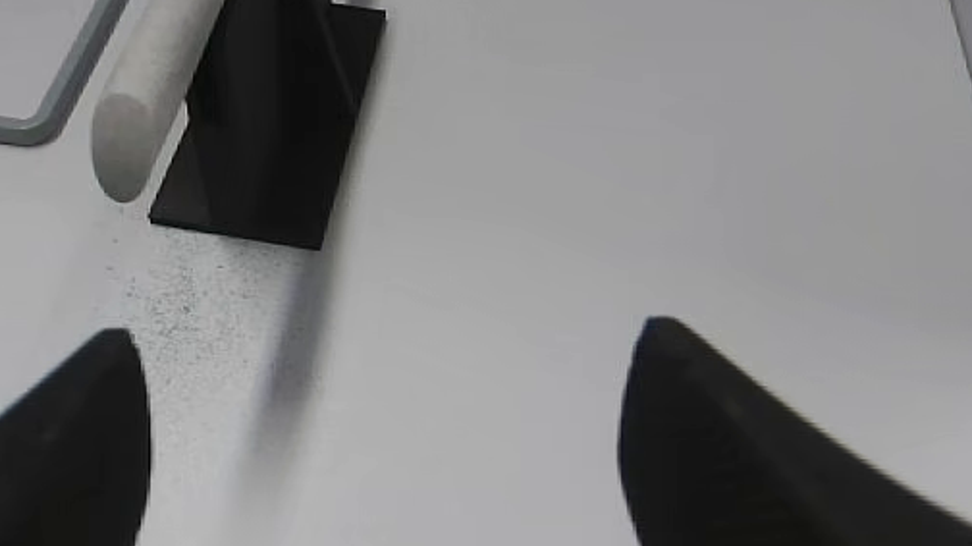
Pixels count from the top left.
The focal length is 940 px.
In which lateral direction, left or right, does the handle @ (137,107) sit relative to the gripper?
Left

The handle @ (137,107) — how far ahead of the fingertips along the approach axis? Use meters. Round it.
About 0.15 meters

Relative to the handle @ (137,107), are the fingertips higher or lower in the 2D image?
Lower

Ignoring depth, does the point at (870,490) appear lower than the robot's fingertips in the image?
Yes

